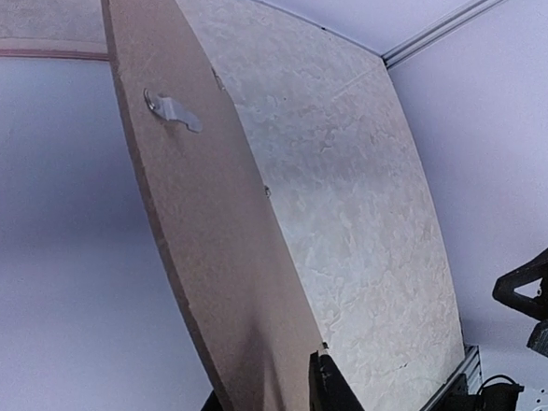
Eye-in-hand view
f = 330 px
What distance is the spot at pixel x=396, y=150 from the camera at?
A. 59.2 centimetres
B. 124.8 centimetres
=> A. 59.2 centimetres
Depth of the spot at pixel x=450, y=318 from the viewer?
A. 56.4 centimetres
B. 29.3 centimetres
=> A. 56.4 centimetres
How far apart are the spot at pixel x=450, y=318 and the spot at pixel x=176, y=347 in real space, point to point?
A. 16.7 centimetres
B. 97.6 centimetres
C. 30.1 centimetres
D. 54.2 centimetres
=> D. 54.2 centimetres
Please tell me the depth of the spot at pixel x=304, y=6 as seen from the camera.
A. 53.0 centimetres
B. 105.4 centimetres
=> A. 53.0 centimetres
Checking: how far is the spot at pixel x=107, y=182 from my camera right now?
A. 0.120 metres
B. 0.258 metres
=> B. 0.258 metres
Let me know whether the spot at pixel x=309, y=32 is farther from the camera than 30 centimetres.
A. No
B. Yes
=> B. Yes
